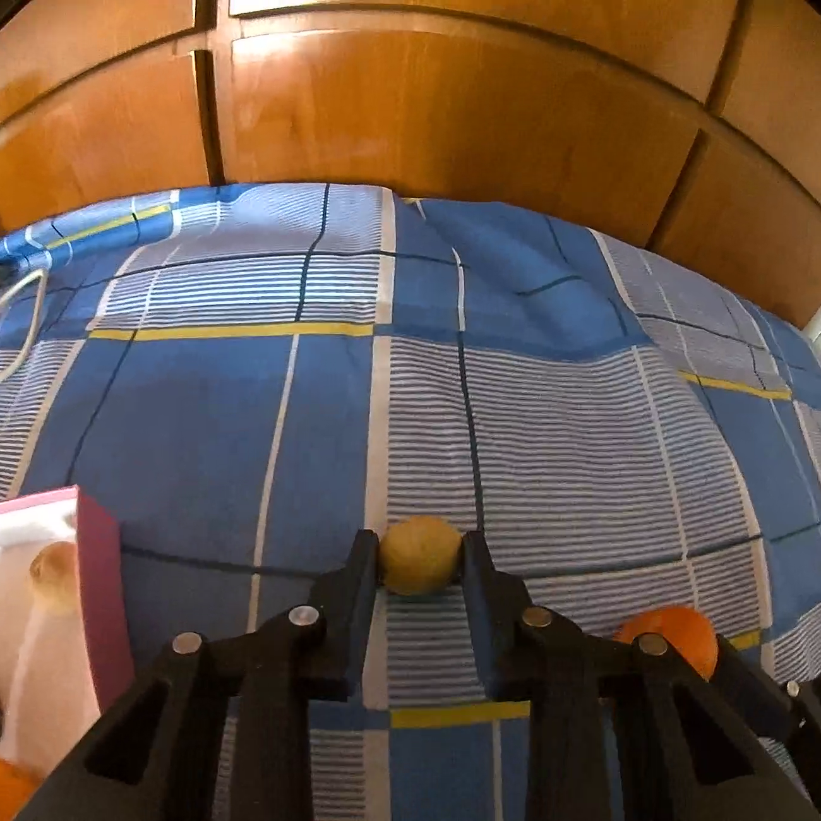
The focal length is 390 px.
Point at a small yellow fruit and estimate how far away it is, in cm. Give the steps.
Location: (419, 554)
Opposite edges: (420, 515), (420, 595)
Size in pixels = 595 - 515 = 80 px
True size ≈ 2.4 cm
Distance = focal length * true size / size in pixels = 390 * 2.4 / 80 = 11.7 cm
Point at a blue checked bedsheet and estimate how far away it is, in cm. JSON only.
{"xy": [200, 405], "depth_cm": 14.4}
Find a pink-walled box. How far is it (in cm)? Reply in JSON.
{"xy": [99, 569], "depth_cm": 9.1}
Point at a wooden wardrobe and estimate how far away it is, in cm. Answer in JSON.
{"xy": [453, 127], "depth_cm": 20.8}
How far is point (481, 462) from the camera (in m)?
0.147
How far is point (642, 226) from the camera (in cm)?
27.0
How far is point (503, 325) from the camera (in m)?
0.185
